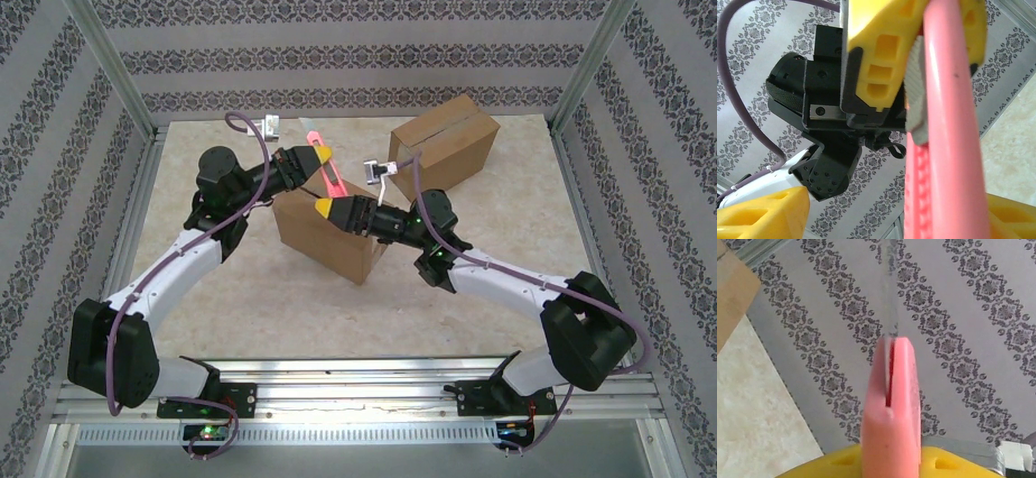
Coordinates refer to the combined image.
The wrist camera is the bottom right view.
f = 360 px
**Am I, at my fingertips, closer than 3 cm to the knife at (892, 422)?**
No

